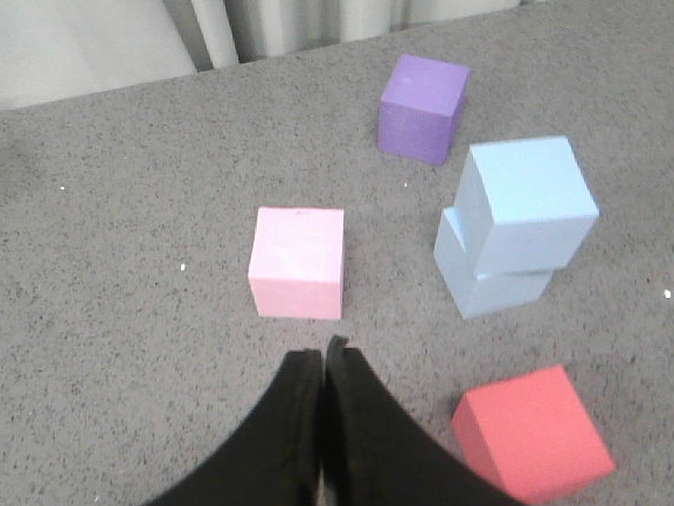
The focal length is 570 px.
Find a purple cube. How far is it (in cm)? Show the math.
Pixel: (423, 96)
Edge pixels: (409, 157), (432, 59)
Size in pixels = sqrt((432 - 409)**2 + (157 - 59)**2) = 101 px
Real size ~ 8.2 cm
Distance = focal length * real size / size in pixels = 570 * 8.2 / 101 = 46.3 cm
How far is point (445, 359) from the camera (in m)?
0.404
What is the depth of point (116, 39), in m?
0.532
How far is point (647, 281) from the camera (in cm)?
43.1
